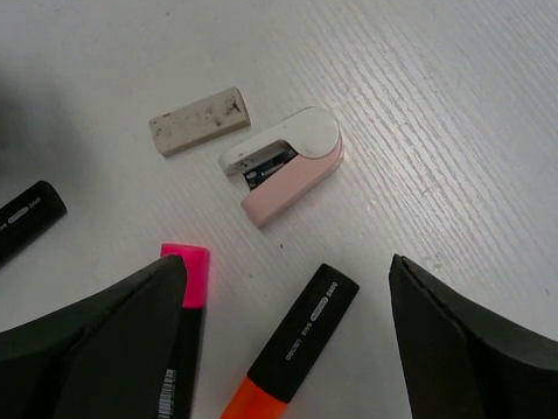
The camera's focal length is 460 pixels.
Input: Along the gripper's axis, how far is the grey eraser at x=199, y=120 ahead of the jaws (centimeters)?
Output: 11.9 centimeters from the fingertips.
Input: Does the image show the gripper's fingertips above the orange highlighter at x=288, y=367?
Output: Yes.
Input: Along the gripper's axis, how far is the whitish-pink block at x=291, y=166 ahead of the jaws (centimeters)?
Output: 8.5 centimeters from the fingertips.
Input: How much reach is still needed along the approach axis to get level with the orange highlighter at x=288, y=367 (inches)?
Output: Looks like 0.3 inches.
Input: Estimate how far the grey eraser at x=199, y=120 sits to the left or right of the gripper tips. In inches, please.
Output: For the grey eraser at x=199, y=120: 2.1 inches left.
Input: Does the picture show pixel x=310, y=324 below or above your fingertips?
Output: Pixel x=310, y=324 appears below the fingertips in the picture.
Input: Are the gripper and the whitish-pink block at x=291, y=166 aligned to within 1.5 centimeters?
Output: no
